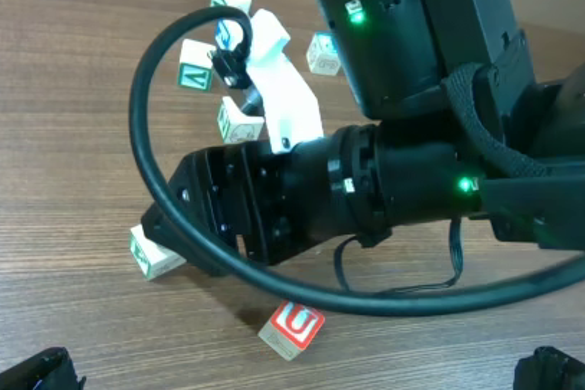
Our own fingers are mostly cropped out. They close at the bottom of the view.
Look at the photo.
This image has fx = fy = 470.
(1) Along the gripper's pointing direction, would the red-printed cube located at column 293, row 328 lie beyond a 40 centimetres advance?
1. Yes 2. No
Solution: 2.
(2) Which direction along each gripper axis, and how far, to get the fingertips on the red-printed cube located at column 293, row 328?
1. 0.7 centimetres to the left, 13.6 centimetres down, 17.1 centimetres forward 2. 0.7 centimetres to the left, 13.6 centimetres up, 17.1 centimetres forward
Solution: 1.
